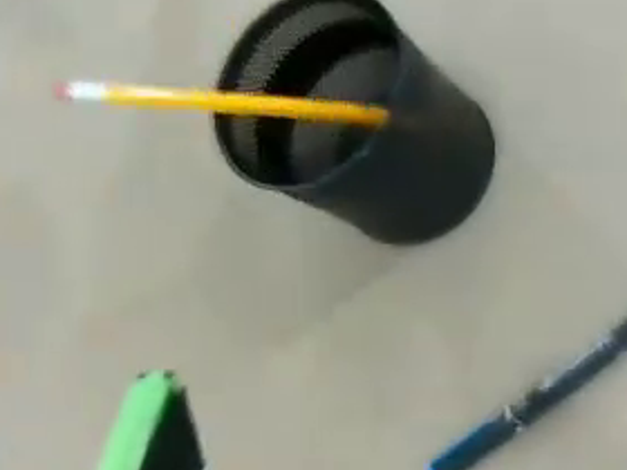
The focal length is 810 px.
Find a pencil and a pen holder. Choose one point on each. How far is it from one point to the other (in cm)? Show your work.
Pencil: pixel (229, 104), depth ≈ 30.2 cm
Pen holder: pixel (408, 177), depth ≈ 30.8 cm
Offset across the image ≈ 7.4 cm
Depth offset = 30.8 - 30.2 = 0.6 cm
Distance = √(offset across the image² + depth offset²) = √(7.4² + 0.6²) = 7.4 cm
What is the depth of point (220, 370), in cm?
38.9
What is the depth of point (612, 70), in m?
0.346
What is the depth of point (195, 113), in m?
0.438
